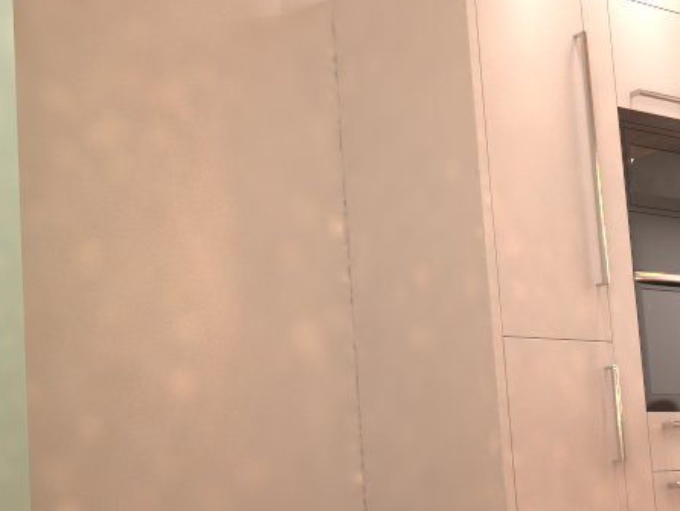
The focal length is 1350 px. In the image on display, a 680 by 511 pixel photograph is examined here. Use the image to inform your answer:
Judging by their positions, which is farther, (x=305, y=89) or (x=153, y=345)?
(x=305, y=89)

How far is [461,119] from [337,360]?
0.96 metres

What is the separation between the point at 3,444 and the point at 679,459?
2.89 m

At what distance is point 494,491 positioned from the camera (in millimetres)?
4115

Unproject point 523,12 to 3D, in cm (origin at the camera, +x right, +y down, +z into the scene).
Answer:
(62, -81, 456)

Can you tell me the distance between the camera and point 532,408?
4214 mm

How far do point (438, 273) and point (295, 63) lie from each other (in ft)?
3.25

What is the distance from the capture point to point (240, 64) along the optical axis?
4.73 metres

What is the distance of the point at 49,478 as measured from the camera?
13.1 ft

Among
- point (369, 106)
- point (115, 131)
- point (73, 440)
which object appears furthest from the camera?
point (369, 106)

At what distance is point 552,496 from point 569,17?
5.45 ft

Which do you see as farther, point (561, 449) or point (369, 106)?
point (369, 106)

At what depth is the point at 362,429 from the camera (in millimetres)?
4694

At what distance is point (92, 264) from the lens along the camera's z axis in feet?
13.9

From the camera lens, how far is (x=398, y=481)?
4.51m

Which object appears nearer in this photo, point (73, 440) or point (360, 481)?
point (73, 440)

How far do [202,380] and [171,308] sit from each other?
25 cm

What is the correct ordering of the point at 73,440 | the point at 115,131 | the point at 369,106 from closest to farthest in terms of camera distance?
1. the point at 73,440
2. the point at 115,131
3. the point at 369,106

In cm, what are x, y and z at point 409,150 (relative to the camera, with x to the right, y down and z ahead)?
(24, -35, 459)

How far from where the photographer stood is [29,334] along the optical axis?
406cm

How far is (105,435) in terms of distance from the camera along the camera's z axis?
413cm

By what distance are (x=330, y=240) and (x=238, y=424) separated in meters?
0.78

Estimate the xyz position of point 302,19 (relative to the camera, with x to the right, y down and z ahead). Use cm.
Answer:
(-13, -85, 493)
